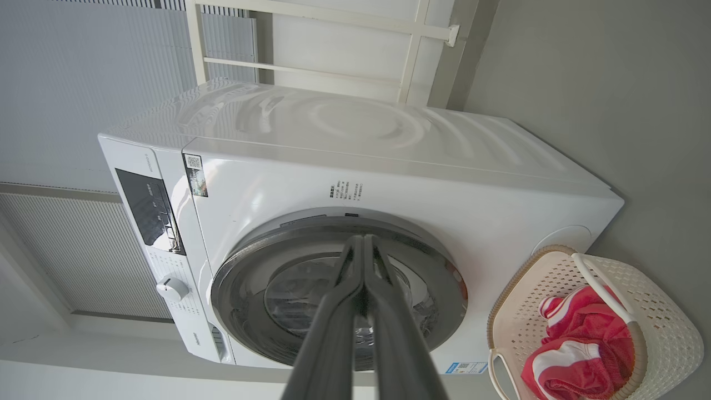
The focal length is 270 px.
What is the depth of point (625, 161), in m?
0.455
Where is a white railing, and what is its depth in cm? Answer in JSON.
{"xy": [420, 31], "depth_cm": 108.8}
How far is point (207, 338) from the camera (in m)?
0.666
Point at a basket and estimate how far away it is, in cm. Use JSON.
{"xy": [554, 273], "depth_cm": 48.4}
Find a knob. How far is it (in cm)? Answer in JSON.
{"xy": [171, 288], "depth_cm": 53.3}
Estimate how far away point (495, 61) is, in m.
0.904
